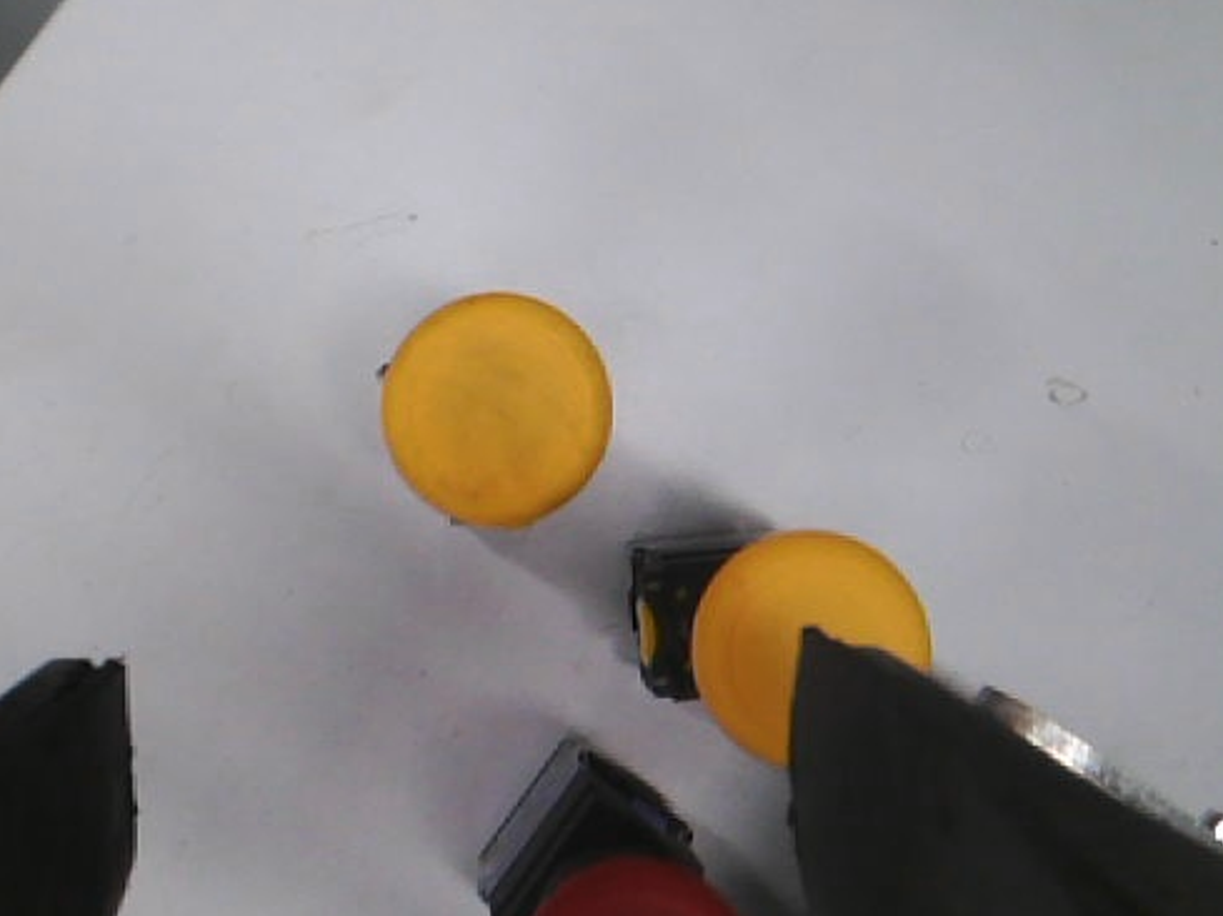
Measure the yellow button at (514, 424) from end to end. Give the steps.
Actual span ≈ 3.8 cm
Opposite edges: (417, 327), (578, 488)
Apparent span = sqrt((578 - 417)^2 + (488 - 327)^2) = 228 px
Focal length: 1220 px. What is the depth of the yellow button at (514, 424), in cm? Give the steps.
Depth = focal length * actual span / apparent span = 1220 * 3.8 / 228 = 20.3 cm
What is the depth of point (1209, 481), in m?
0.279
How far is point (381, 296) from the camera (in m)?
0.273
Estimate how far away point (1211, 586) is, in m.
0.279
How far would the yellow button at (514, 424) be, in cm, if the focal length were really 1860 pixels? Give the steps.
Depth = focal length * actual span / apparent span = 1860 * 3.8 / 228 = 31.0 cm
